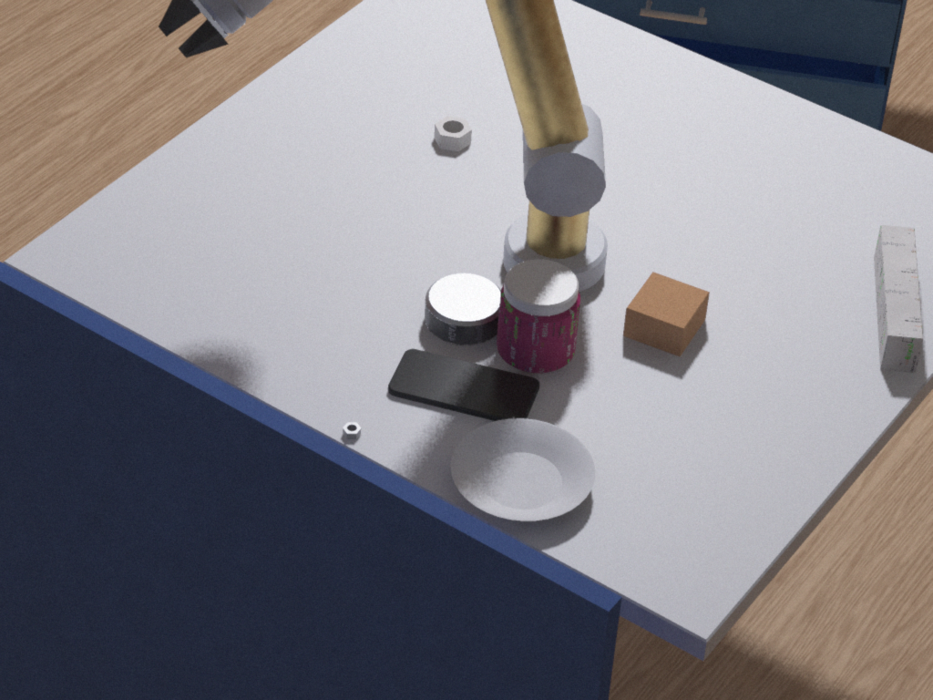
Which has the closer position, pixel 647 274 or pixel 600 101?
pixel 647 274

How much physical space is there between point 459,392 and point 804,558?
946 mm

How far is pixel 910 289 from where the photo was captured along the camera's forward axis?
8.428 ft

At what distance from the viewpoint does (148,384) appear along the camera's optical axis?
2.152m

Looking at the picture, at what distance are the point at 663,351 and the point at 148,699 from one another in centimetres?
65.2

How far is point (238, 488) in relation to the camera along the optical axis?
84.93 inches

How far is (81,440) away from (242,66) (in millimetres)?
1869

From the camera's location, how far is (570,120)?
248.7 cm

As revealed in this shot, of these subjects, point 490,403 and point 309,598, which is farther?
point 490,403

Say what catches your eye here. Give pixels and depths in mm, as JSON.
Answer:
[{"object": "nut", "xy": [353, 433], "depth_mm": 2423}, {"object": "jar", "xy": [538, 316], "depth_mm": 2460}]

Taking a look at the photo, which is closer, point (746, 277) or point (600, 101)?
point (746, 277)

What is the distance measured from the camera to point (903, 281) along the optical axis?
257.8 centimetres

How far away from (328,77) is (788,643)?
962 millimetres

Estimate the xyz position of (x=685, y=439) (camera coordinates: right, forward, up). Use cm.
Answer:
(22.4, 245.0, -9.2)

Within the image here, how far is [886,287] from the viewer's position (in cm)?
256.9

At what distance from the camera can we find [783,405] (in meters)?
2.496

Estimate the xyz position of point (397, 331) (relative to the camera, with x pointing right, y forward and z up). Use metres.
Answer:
(-0.073, 2.555, 0.020)

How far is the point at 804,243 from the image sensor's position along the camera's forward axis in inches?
106.12
